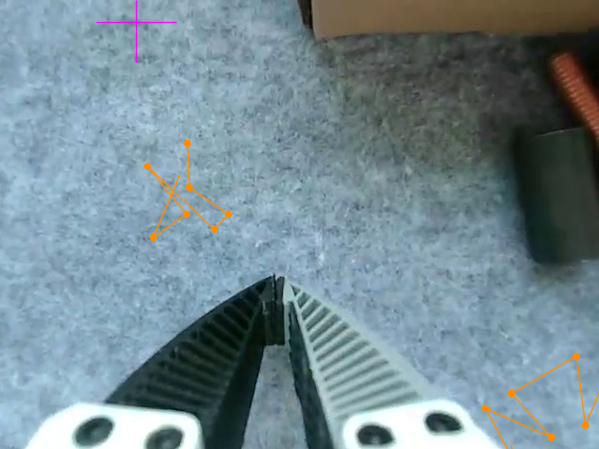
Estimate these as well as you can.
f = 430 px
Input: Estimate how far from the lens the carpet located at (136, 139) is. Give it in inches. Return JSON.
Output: {"estimate_in": 5}
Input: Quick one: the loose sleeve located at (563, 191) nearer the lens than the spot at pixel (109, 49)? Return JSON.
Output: {"estimate": true}
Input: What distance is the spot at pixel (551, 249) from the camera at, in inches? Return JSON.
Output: {"estimate_in": 4}
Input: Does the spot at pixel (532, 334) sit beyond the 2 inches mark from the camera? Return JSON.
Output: {"estimate": true}
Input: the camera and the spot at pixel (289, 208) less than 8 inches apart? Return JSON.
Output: {"estimate": true}
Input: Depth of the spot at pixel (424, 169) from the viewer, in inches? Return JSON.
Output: {"estimate_in": 5}
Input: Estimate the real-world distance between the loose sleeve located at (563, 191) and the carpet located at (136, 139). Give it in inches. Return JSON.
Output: {"estimate_in": 5}
